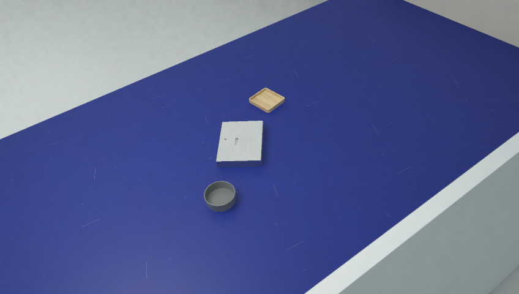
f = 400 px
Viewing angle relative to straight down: 45 deg
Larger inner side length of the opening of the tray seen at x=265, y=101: 2.9 inches
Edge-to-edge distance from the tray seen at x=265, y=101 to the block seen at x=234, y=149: 2.3 inches
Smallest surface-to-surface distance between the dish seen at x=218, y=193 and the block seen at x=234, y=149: 2.5 inches
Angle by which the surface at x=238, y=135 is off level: 1 deg
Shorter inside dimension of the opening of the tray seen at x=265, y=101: 2.6 inches
